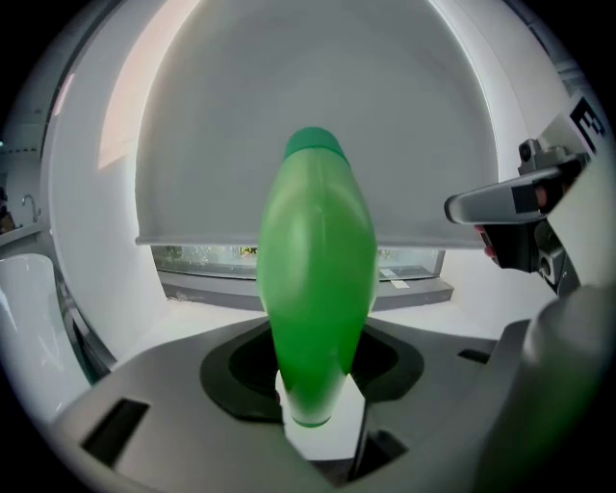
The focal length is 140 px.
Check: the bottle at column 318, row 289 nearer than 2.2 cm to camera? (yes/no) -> No
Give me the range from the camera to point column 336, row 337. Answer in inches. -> 2.1 in or so.
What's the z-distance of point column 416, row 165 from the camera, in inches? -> 6.4 in from the camera.
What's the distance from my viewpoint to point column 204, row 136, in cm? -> The depth is 15.9 cm.
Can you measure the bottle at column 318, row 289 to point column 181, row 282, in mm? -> ~497 mm
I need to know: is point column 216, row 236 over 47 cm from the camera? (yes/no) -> No
